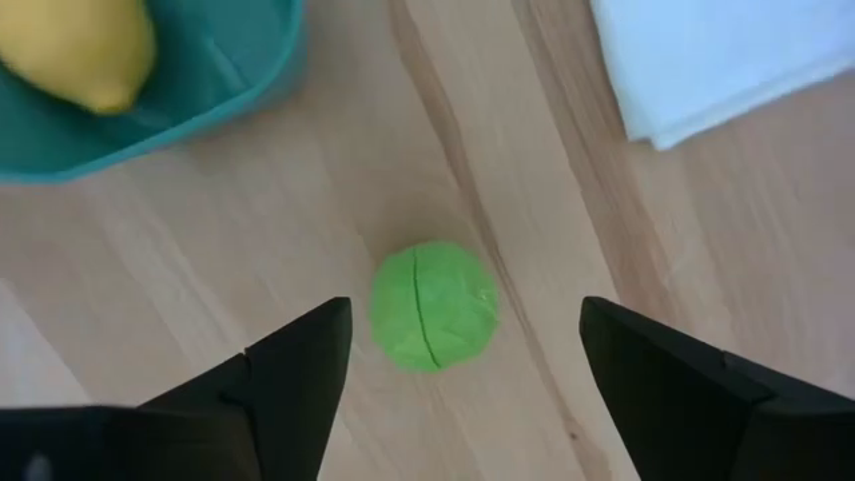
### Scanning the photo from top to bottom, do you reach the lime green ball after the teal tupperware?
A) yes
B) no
A) yes

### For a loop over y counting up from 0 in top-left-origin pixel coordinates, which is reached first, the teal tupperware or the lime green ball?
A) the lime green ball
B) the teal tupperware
B) the teal tupperware

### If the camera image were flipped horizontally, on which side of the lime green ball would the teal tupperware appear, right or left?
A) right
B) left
A) right

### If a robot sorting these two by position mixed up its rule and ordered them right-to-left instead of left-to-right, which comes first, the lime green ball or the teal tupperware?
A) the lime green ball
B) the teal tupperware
A) the lime green ball

